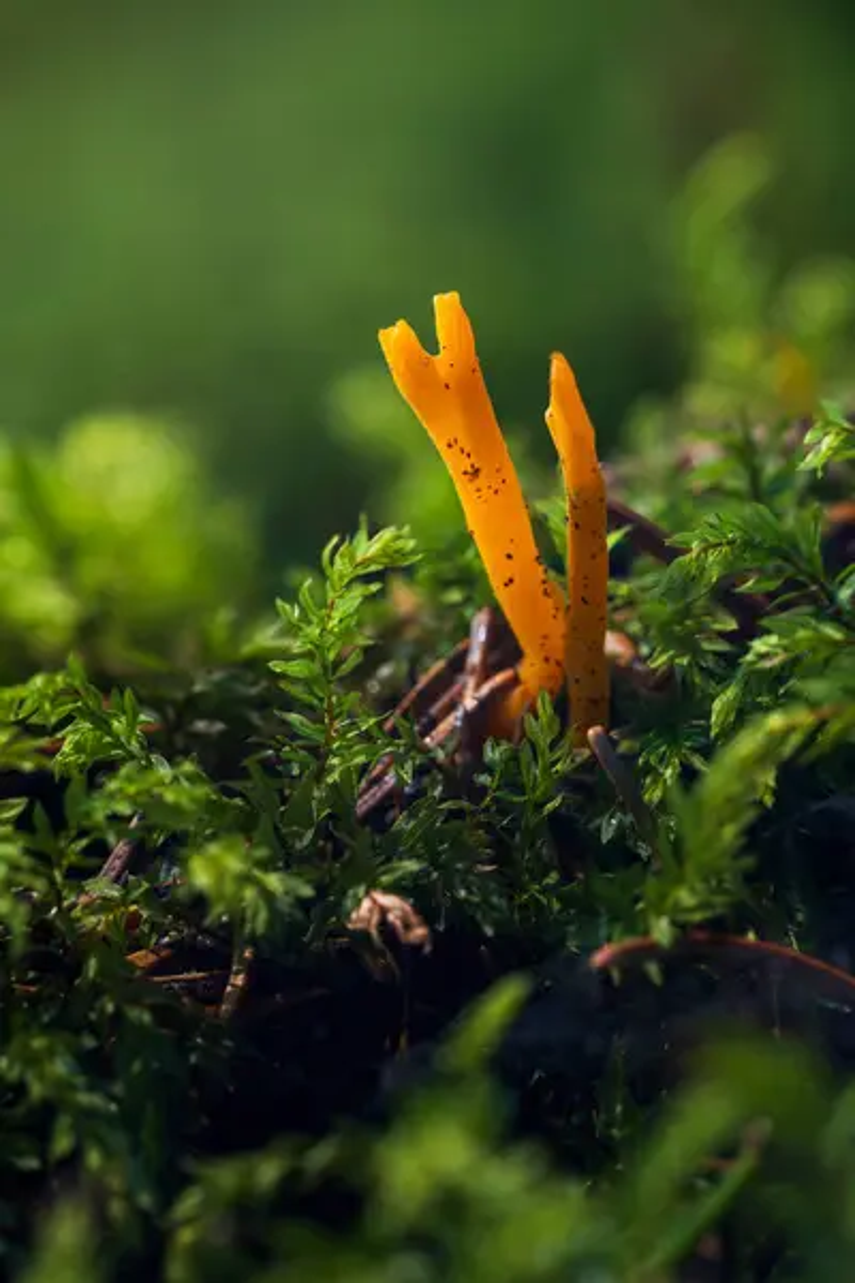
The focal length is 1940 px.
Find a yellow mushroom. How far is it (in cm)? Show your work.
Pixel: (484, 490)
Endpoints: (437, 298), (552, 691)
Span in pixels = sqrt((552 - 437)^2 + (691 - 298)^2) = 409 px
Physical span ≈ 4.0 cm
Depth = focal length * physical span / span in pixels = 1940 * 4.0 / 409 = 19.0 cm
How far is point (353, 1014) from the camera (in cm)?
17.8
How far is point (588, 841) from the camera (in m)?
0.190
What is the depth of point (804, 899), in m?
0.180
